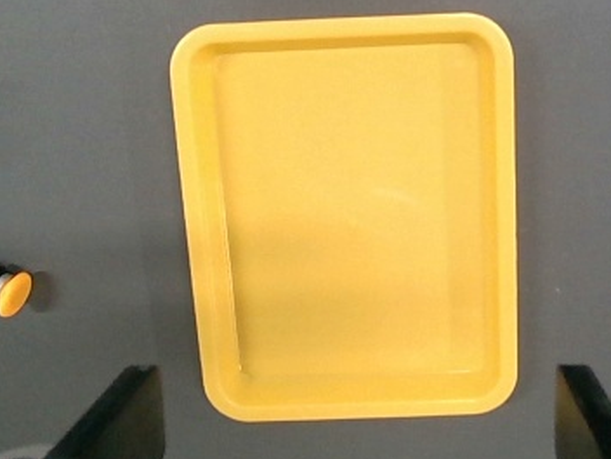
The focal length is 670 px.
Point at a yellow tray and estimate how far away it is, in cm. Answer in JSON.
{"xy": [344, 145], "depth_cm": 55.6}
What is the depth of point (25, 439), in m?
0.613
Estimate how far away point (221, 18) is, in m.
0.541
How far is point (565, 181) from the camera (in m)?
0.559
